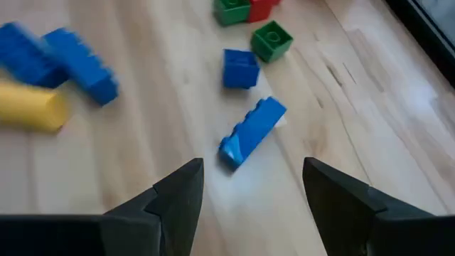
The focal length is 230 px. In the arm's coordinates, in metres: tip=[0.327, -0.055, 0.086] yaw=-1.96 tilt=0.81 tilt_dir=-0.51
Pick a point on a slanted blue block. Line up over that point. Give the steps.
Slanted blue block: at (252, 133)
Going straight down, the gripper lands at: (230, 198)
Error right in the picture ≈ 0.014 m
Error up in the picture ≈ 0.046 m
Picture right, in the arm's axes = (cos(yaw), sin(yaw)) = (cos(-1.96), sin(-1.96)) = (-0.379, -0.925)
Picture up, in the arm's axes = (-sin(yaw), cos(yaw)) = (0.925, -0.379)
Move = error right × picture right + error up × picture up = 0.014 × (-0.379, -0.925) + 0.046 × (0.925, -0.379) = (0.037, -0.030) m
Target = tip + move = (0.327, -0.055) + (0.037, -0.030) = (0.364, -0.085) m
Length of the move = √(0.037² + (-0.030)²) = 0.048 m
Lined up before moving (within 0.02 m)? 0.048 ≥ 0.02, so no
